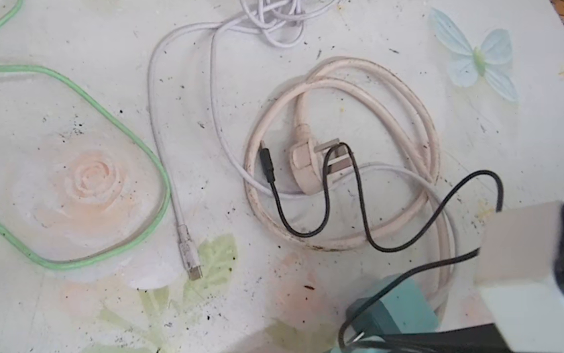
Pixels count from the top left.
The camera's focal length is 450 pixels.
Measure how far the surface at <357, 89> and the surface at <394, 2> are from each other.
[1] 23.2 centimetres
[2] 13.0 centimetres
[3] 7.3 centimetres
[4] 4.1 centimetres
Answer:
2
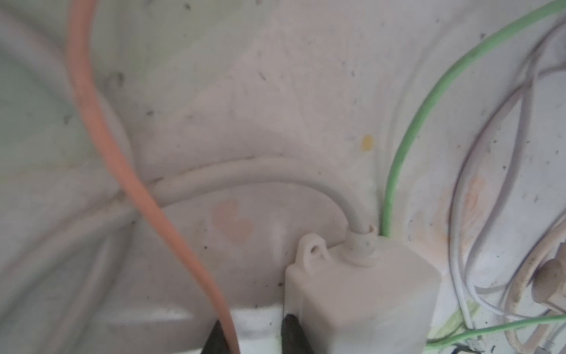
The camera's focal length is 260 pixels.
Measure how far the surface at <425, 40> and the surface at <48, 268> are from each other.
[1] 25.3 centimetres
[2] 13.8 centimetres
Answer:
2
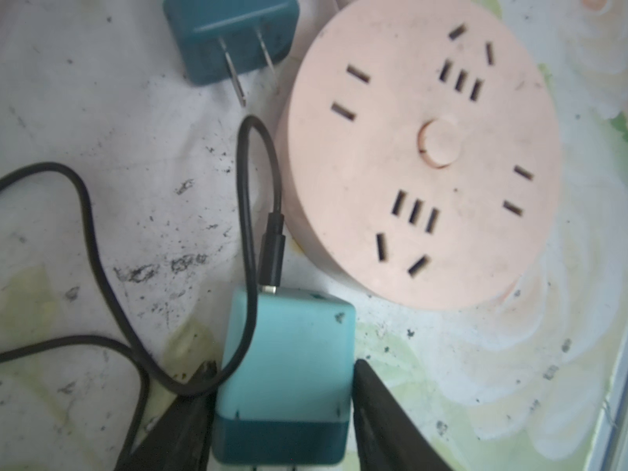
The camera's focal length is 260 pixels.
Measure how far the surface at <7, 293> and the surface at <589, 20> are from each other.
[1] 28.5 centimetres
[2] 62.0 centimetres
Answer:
1
